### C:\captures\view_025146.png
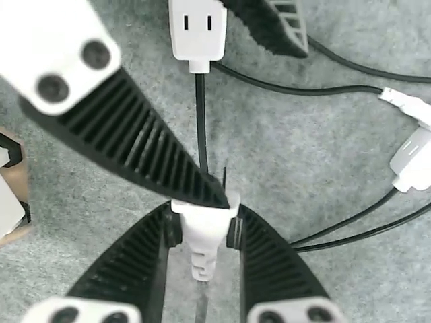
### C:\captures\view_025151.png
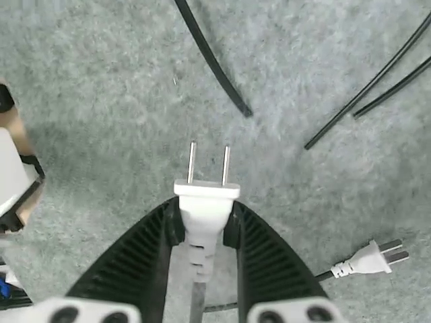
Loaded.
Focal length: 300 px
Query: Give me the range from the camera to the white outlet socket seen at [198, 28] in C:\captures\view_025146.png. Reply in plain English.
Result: About 15.3 centimeters.
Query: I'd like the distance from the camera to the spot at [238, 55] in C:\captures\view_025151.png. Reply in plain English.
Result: It's 17.3 centimeters away.
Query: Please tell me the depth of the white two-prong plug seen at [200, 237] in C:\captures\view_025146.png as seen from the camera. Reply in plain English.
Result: Looks like 11.8 centimeters.
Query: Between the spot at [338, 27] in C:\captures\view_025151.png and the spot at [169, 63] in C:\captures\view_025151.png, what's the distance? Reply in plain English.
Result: Close to 9.5 centimeters.
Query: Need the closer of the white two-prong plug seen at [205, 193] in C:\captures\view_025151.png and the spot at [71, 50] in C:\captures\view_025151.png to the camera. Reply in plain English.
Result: The white two-prong plug seen at [205, 193] in C:\captures\view_025151.png is closest.
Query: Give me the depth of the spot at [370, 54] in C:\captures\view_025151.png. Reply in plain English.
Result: Somewhere near 16.4 centimeters.
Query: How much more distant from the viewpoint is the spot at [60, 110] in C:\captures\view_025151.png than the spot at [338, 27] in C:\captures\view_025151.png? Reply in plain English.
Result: Approximately 4.0 centimeters.
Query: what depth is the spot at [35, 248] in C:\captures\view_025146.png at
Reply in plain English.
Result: Depth: 25.7 centimeters.
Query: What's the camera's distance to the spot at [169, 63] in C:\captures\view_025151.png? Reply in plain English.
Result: 17.9 centimeters from the camera.
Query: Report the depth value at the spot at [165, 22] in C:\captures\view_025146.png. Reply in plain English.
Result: I'd estimate 17.6 centimeters.
